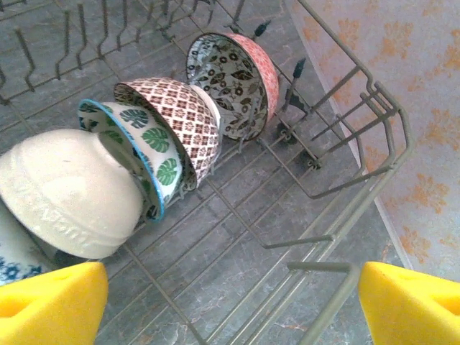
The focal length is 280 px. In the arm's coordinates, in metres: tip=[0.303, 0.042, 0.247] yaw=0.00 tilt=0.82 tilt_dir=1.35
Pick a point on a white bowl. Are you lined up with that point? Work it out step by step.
White bowl: at (65, 187)
Where the gripper would land, going straight down: (184, 272)
Offset right in the image ≈ -0.091 m
Offset up in the image ≈ 0.054 m
Image right, in the arm's axes = (cos(yaw), sin(yaw)) = (cos(0.00), sin(0.00)) = (1.000, 0.000)
Image up, in the arm's axes = (-sin(yaw), cos(yaw)) = (0.000, 1.000)
Move = offset right × image right + offset up × image up = -0.091 × (1.000, 0.000) + 0.054 × (0.000, 1.000) = (-0.091, 0.054) m
New position = tip + move = (0.303, 0.042) + (-0.091, 0.054) = (0.212, 0.096) m
Distance to move = √((-0.091)² + 0.054²) = 0.106 m
Lined up (within 0.02 m)? 0.106 ≥ 0.02, so no
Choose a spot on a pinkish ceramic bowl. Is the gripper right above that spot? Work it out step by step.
Pinkish ceramic bowl: at (227, 64)
Where the gripper would land, going straight down: (184, 272)
Offset right in the image ≈ 0.032 m
Offset up in the image ≈ 0.229 m
Image right, in the arm's axes = (cos(yaw), sin(yaw)) = (cos(0.00), sin(0.00)) = (1.000, 0.000)
Image up, in the arm's axes = (-sin(yaw), cos(yaw)) = (0.000, 1.000)
Move = offset right × image right + offset up × image up = 0.032 × (1.000, 0.000) + 0.229 × (0.000, 1.000) = (0.032, 0.229) m
New position = tip + move = (0.303, 0.042) + (0.032, 0.229) = (0.335, 0.271) m
Distance to move = √(0.032² + 0.229²) = 0.231 m
Lined up (within 0.02 m)? 0.231 ≥ 0.02, so no
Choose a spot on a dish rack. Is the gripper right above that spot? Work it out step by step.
Dish rack: at (313, 242)
Where the gripper would land, going straight down: (184, 272)
Offset right in the image ≈ 0.089 m
Offset up in the image ≈ 0.022 m
Image right, in the arm's axes = (cos(yaw), sin(yaw)) = (cos(0.00), sin(0.00)) = (1.000, 0.000)
Image up, in the arm's axes = (-sin(yaw), cos(yaw)) = (0.000, 1.000)
Move = offset right × image right + offset up × image up = 0.089 × (1.000, 0.000) + 0.022 × (0.000, 1.000) = (0.089, 0.022) m
New position = tip + move = (0.303, 0.042) + (0.089, 0.022) = (0.392, 0.064) m
Distance to move = √(0.089² + 0.022²) = 0.092 m
Lined up (within 0.02 m)? 0.092 ≥ 0.02, so no
